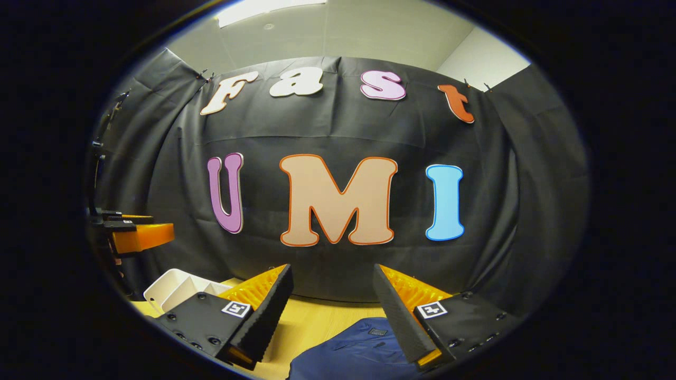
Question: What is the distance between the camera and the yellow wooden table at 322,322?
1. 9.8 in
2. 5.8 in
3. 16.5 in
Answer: 3

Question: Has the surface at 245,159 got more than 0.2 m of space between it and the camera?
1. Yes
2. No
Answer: 1

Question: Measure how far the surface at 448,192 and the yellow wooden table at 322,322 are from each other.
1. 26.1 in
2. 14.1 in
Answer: 1

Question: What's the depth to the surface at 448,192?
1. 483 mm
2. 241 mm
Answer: 1

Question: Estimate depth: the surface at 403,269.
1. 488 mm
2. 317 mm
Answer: 1

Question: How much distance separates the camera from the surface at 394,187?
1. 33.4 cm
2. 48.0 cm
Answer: 2

